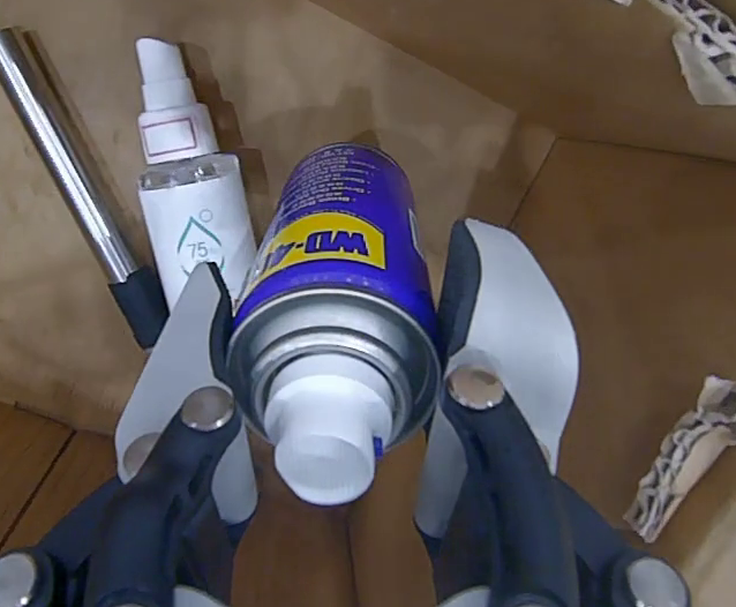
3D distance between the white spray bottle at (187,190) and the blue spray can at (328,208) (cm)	9
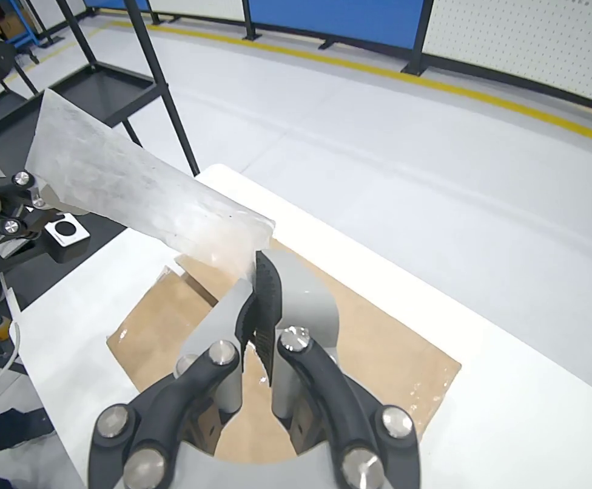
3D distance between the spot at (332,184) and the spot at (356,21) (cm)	153
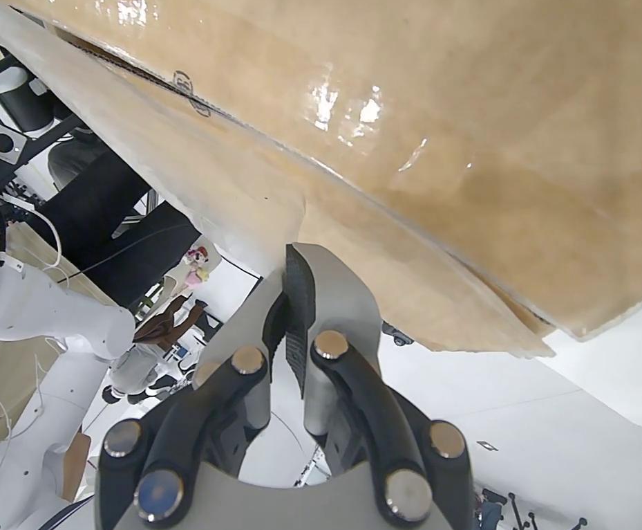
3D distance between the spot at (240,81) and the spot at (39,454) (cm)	60
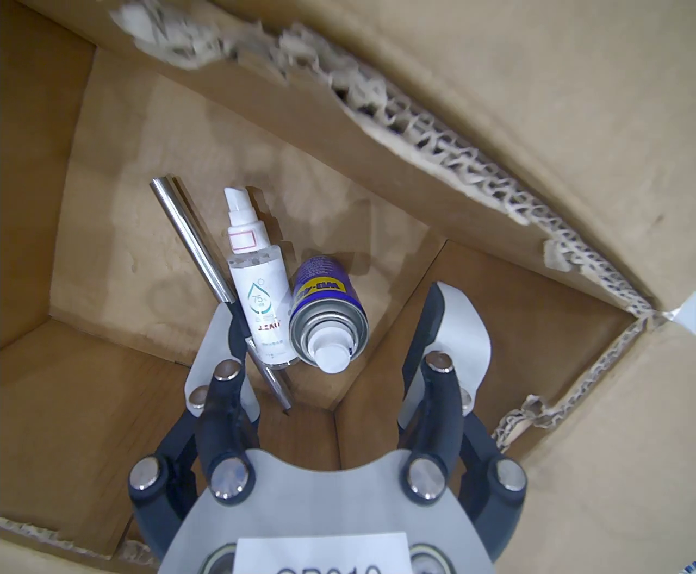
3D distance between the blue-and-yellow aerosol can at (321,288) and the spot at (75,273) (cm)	21
